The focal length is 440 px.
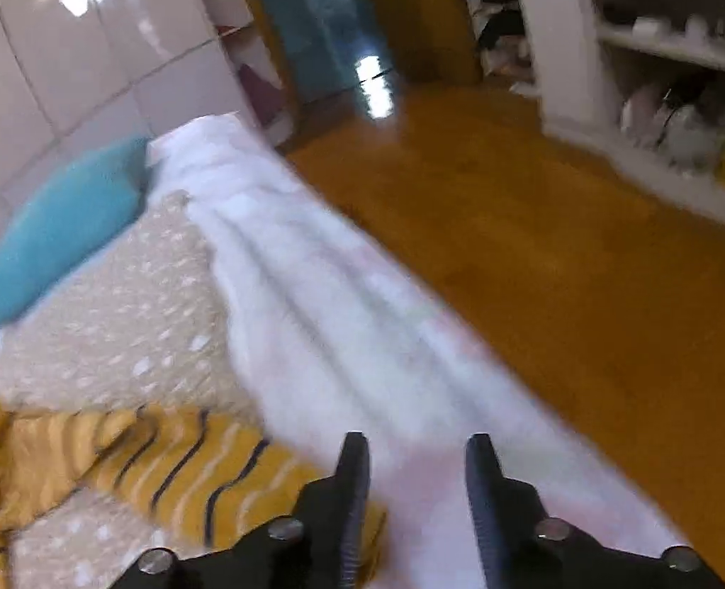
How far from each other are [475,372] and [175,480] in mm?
176

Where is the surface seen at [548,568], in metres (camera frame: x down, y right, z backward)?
(0.051, 0.034, -0.064)

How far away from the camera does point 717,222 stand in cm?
87.4

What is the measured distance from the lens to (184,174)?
718mm

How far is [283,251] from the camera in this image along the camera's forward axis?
0.383 metres

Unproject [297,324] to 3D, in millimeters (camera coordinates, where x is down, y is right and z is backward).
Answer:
(21, -47, -313)

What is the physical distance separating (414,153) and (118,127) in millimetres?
1365

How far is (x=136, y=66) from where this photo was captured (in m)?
1.598

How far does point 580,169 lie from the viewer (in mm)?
1229

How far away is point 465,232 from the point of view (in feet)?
3.863

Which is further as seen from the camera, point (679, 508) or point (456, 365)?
point (679, 508)

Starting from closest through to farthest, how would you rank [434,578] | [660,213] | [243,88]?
[434,578] < [660,213] < [243,88]

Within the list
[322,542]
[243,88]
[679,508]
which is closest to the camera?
[322,542]

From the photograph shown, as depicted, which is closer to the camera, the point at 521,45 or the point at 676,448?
the point at 676,448

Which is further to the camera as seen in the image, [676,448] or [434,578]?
[676,448]

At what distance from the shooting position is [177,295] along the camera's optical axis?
16.31 inches

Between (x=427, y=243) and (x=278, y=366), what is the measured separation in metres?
0.958

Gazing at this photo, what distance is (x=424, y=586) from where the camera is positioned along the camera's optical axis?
15.9 cm

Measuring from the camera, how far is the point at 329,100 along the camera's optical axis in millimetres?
2701

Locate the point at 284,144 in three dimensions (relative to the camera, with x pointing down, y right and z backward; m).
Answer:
(-0.836, -0.446, -2.301)

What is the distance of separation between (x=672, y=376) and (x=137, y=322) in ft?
2.861

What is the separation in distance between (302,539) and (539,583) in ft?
0.153

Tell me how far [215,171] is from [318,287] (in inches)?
17.20
